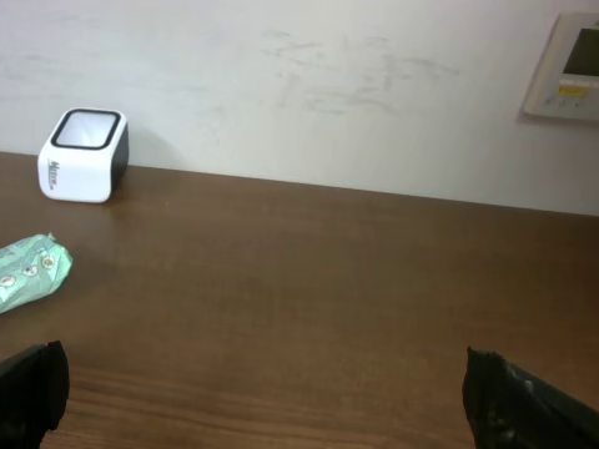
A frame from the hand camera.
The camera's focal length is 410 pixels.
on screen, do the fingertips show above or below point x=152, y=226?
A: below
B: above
A
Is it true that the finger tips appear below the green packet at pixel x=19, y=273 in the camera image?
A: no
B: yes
B
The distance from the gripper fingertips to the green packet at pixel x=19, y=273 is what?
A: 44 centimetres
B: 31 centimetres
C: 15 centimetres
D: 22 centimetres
B
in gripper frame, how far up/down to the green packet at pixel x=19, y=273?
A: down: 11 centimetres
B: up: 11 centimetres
A
